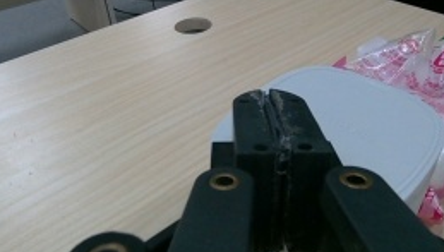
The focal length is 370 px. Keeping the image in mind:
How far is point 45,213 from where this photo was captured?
26.3cm

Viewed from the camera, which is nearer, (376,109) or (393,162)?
(393,162)

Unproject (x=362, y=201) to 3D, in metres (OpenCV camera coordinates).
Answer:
(0.025, 0.013, 0.067)

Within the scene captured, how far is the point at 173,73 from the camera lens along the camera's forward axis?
1.283ft

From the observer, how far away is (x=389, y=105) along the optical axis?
164mm

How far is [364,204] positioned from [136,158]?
0.248 meters

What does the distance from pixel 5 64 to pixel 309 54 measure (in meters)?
0.344

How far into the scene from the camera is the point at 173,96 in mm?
358

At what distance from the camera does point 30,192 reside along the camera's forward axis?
10.93 inches

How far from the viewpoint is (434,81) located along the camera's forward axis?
0.300 metres

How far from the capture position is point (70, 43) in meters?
0.460

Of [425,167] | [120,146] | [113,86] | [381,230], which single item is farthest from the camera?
[113,86]

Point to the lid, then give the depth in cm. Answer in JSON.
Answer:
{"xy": [380, 120], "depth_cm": 15.8}

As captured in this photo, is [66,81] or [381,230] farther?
[66,81]

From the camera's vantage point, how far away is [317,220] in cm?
8.3

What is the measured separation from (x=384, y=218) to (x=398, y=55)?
278mm

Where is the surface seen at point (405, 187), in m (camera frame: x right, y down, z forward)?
(0.057, 0.019, 0.114)

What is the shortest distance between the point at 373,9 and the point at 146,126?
1.152 ft
